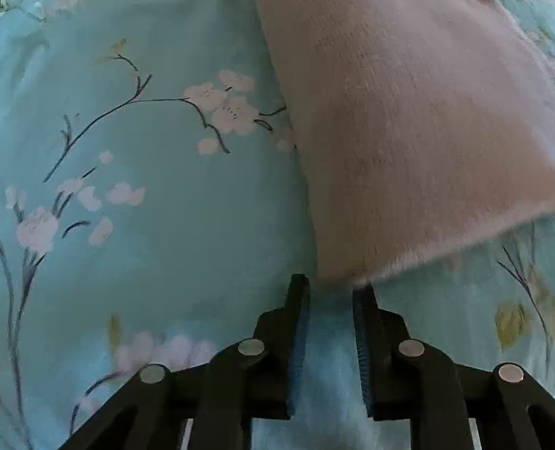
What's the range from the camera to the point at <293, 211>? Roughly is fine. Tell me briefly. 157 mm.
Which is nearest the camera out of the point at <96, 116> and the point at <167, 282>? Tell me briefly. Closer: the point at <167, 282>
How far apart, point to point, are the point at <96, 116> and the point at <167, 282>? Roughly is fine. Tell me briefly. Roughly 109 mm in a straight line.
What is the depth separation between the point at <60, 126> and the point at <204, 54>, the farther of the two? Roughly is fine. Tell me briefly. Looks like 43 mm.
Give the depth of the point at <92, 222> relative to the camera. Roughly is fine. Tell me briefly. Looks like 138 mm.
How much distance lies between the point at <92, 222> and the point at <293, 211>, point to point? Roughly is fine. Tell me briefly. Roughly 97 mm in a straight line.
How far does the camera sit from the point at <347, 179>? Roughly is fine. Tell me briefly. Around 121 mm.
